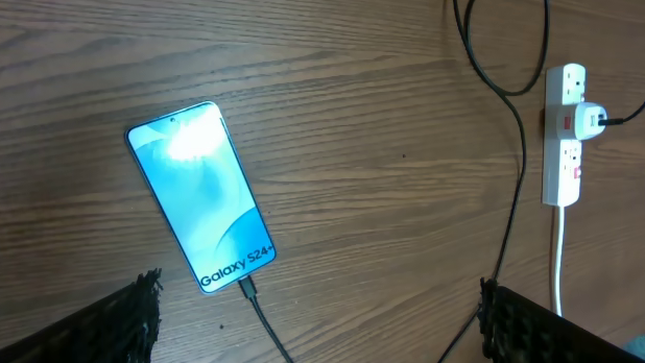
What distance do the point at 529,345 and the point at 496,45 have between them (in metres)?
0.46

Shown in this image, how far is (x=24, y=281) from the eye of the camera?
0.25 meters

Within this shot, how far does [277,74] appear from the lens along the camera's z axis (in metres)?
0.32

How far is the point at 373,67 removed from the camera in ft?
1.18

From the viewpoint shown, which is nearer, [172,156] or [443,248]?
[172,156]

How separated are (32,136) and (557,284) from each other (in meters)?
0.70

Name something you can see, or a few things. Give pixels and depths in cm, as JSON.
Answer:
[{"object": "plug", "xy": [584, 121], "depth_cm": 45.0}]

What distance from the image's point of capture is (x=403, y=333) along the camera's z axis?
42.5 centimetres

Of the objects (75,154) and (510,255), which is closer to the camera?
(75,154)

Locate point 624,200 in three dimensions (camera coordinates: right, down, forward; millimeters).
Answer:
(575, 37, 637)

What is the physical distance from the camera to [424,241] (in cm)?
42.1

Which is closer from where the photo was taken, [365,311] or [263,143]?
[263,143]

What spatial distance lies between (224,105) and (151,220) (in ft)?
0.38

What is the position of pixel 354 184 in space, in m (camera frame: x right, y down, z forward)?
(0.034, 0.003, 0.367)

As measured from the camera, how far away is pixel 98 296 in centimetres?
27.3

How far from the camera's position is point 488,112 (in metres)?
0.45

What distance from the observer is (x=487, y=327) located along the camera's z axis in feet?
0.30

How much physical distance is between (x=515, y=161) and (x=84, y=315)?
0.53m
